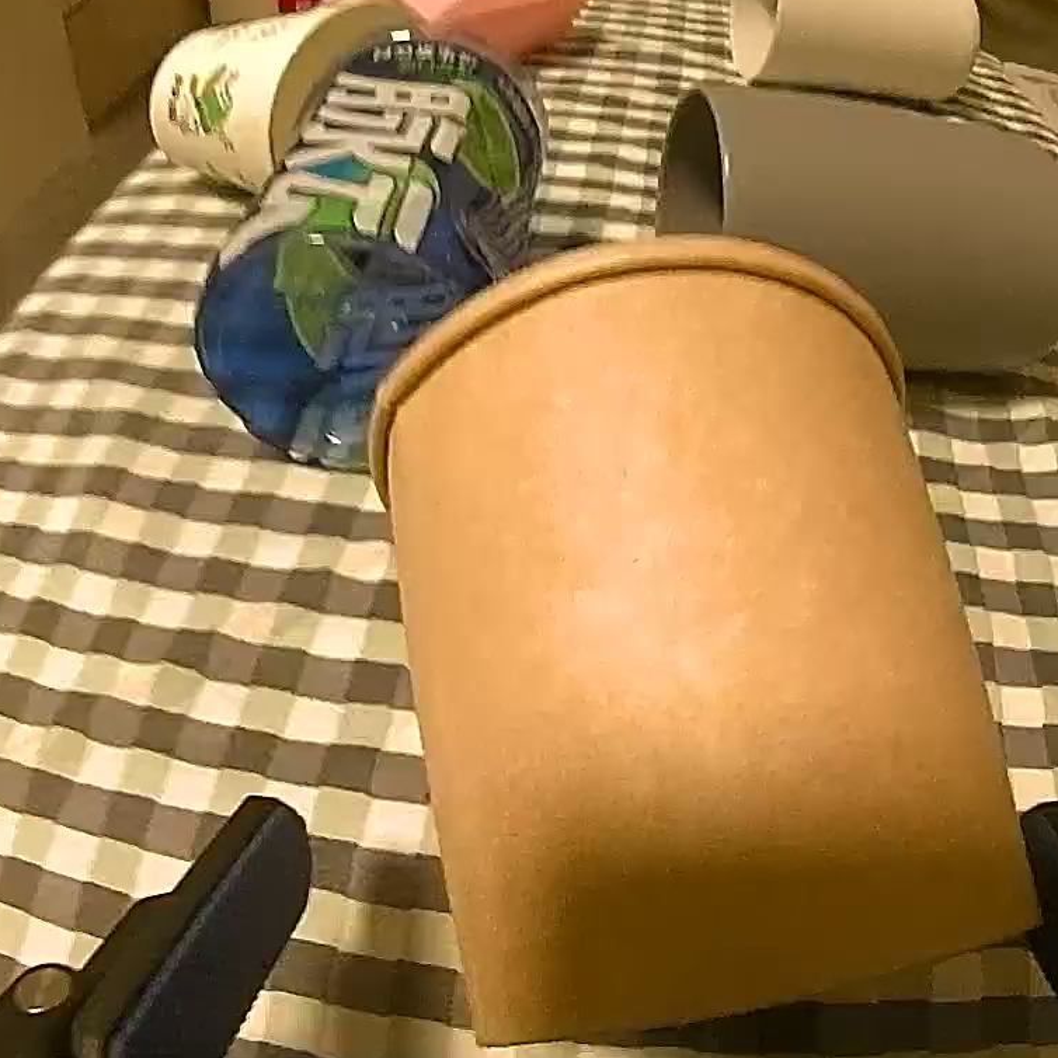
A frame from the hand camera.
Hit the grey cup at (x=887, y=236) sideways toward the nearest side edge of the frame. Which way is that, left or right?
Right.
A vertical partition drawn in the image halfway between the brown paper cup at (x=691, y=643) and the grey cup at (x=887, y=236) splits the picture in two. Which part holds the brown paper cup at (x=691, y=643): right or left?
Left.
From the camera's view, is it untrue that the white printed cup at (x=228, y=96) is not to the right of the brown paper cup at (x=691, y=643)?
No.
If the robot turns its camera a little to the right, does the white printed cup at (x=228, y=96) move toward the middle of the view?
No.
